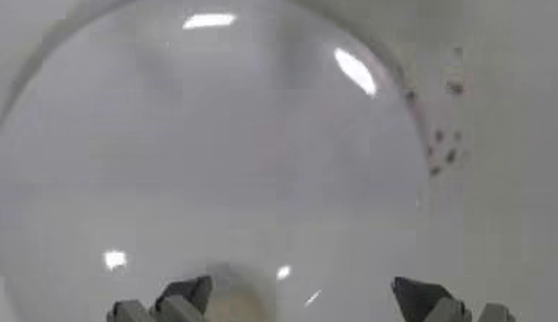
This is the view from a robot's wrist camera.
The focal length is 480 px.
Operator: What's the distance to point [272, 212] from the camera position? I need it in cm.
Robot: 37.1
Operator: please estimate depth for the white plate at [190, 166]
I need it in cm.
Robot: 36.0
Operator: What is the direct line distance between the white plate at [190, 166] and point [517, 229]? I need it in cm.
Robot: 28.4
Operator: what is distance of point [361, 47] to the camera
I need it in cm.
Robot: 35.3
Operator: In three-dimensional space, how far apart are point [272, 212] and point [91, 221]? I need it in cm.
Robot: 13.4
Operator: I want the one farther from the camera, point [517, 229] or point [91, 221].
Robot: point [517, 229]
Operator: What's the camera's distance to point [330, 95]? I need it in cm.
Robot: 36.7
